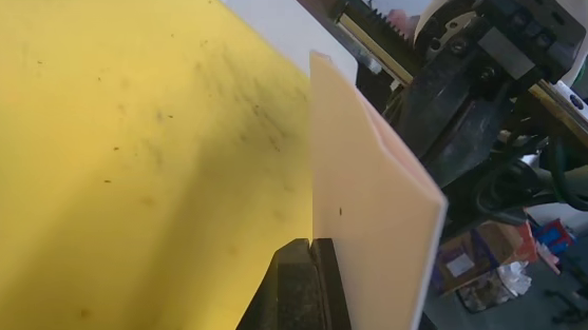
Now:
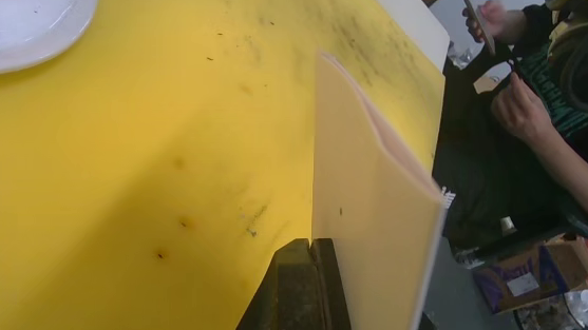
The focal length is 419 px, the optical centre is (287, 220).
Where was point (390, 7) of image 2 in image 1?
[294, 49]
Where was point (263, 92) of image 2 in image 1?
[167, 199]
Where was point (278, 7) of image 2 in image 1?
[175, 94]
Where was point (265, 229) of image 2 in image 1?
out of view
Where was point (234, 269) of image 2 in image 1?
out of view
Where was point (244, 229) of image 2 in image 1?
out of view
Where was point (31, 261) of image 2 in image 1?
out of view
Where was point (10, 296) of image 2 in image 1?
out of view
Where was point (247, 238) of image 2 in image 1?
out of view
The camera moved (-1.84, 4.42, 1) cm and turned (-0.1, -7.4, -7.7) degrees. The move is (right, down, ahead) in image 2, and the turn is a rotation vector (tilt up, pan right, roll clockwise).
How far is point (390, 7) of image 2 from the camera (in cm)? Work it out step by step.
In image 1: (294, 49)
Lens distortion: small
With the camera's turn undone = (294, 49) rotated by (0.1, 7.4, 7.7) degrees = (372, 52)
Disparity in y = 52 − 7 = 45 px
Pixels from centre = 52 − 220 = -168 px
Depth = (focal length × move down − pixels from centre × move ahead) ÷ disparity = (419 × 4.42 − (-168) × 1) ÷ 45 = (1851.98 − (-168)) ÷ 45 = 2019.98 ÷ 45 = 44.9 cm
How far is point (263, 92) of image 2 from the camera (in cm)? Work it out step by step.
In image 1: (167, 199)
Lens distortion: small
With the camera's turn undone = (167, 199) rotated by (0.1, 7.4, 7.7) degrees = (227, 187)
Disparity in y = 187 − 92 = 95 px
Pixels from centre = 187 − 220 = -33 px
Depth = (focal length × move down − pixels from centre × move ahead) ÷ disparity = (419 × 4.42 − (-33) × 1) ÷ 95 = (1851.98 − (-33)) ÷ 95 = 1884.98 ÷ 95 = 19.8 cm
